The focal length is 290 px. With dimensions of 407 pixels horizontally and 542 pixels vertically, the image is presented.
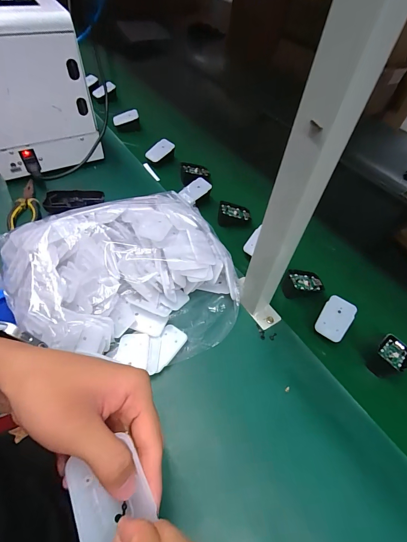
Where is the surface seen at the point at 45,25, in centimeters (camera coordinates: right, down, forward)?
(-25.6, -40.0, 47.5)

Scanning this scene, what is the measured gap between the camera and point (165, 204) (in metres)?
0.51

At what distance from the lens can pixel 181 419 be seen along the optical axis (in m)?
0.38

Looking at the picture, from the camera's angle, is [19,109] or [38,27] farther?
[19,109]

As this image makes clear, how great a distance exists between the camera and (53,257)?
17.29 inches

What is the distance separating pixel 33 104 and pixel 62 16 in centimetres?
15.6

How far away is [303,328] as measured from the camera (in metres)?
0.47

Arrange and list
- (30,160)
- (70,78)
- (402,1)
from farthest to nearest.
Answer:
(30,160)
(70,78)
(402,1)

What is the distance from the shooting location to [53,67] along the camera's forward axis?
52.1cm

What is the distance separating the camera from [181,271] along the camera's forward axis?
0.44 meters

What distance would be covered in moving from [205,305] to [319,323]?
0.18m

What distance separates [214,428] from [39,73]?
65.2 cm

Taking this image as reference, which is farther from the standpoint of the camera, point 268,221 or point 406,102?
point 406,102

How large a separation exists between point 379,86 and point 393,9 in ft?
4.69

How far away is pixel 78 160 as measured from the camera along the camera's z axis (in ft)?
2.19

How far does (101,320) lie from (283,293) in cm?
29.5

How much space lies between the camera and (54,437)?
0.17 metres

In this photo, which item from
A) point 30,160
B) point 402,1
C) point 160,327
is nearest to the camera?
point 402,1

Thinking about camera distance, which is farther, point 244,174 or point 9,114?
point 244,174

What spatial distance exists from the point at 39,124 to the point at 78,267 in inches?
14.05

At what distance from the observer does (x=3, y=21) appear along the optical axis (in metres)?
0.45

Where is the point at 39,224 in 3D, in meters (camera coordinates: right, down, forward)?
(-0.266, -0.075, 0.478)

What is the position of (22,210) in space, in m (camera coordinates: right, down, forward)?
(-0.358, -0.120, 0.583)
